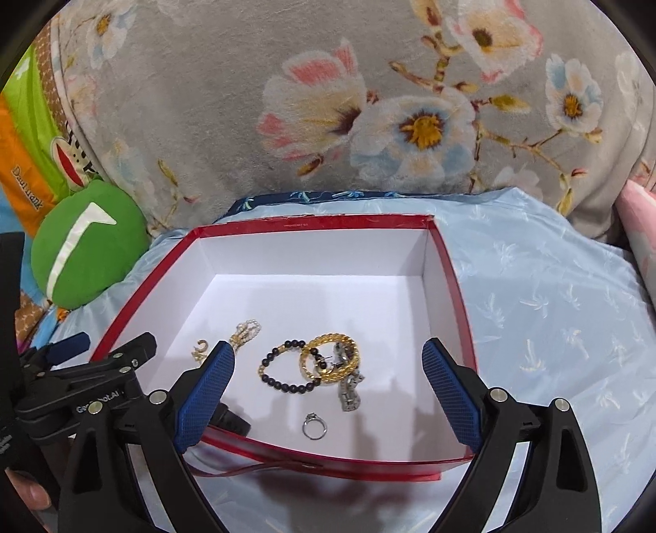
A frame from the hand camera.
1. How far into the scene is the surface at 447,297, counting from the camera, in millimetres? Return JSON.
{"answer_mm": 201}
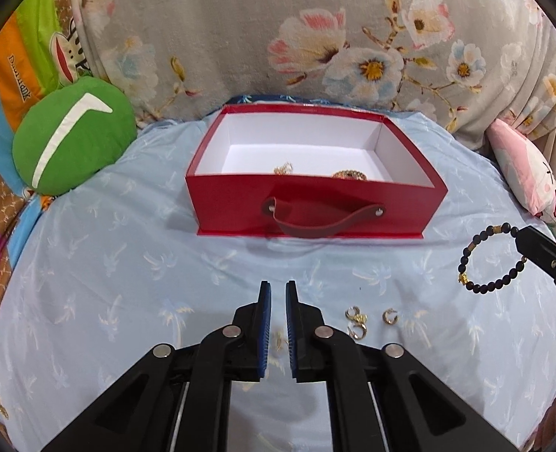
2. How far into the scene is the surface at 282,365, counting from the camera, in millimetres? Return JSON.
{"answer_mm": 184}
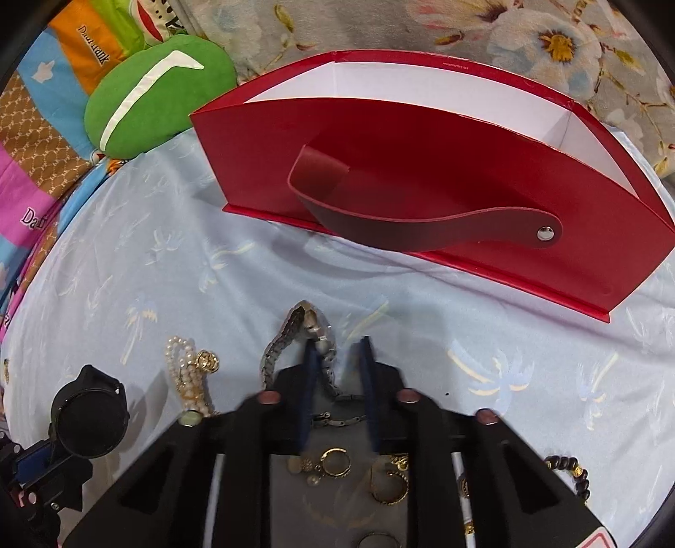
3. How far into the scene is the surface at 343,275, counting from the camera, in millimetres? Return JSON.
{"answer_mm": 152}
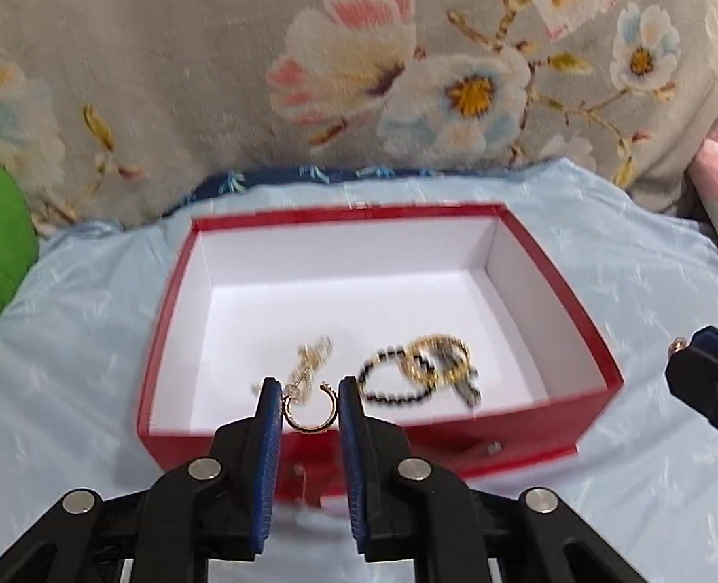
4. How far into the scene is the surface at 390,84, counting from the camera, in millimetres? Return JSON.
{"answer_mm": 468}
